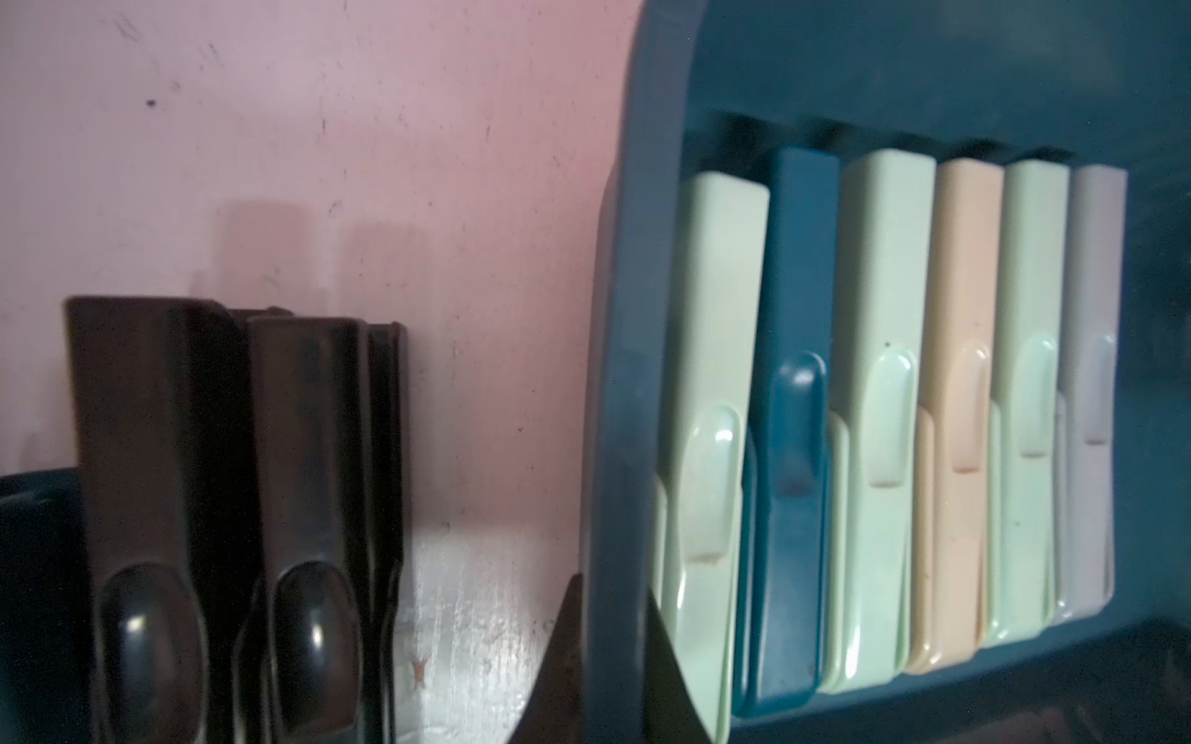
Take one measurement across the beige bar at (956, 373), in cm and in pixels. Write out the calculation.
Actual size ≈ 14.1 cm
Endpoints: (942, 666), (967, 159)
Apparent size = √((967 - 942)² + (666 - 159)²) = 508 px
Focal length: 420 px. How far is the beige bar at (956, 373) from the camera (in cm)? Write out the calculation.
Depth = focal length · actual size / apparent size = 420 · 14.1 / 508 = 11.7 cm
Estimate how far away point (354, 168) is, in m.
0.114
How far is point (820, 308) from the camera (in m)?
0.112
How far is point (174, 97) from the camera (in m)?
0.104
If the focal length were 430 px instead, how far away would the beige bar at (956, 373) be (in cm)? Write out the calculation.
Depth = focal length · actual size / apparent size = 430 · 14.1 / 508 = 11.9 cm
